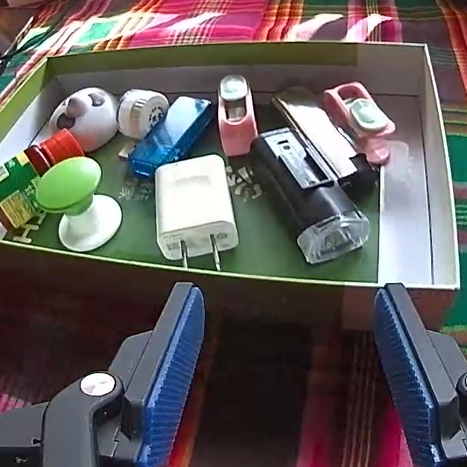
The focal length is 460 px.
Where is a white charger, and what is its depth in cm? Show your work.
Pixel: (195, 206)
Edges: (155, 222), (232, 208)
Size in the image = sqrt((232 - 155)**2 + (222 - 208)**2) = 78 px
True size ~ 3.2 cm
Distance from the camera = focal length * true size / size in the image = 460 * 3.2 / 78 = 18.9 cm
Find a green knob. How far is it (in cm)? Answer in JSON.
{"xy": [72, 195], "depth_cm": 18.3}
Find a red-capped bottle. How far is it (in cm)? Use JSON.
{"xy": [20, 184], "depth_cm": 19.8}
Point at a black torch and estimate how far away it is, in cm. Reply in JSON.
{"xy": [310, 195], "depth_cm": 18.4}
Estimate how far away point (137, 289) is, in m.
0.164
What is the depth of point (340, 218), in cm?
17.5
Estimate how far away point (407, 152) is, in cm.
22.5
